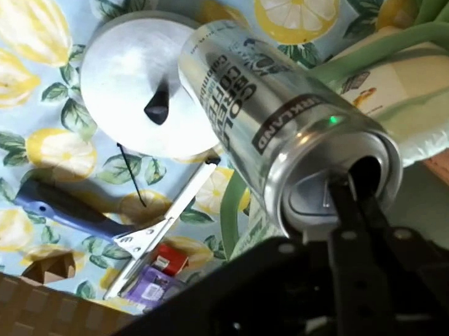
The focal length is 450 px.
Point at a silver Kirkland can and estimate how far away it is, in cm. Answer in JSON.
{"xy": [297, 137], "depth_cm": 16.5}
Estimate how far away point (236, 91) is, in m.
0.203
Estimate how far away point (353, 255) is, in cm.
11.6
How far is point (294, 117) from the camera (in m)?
0.173
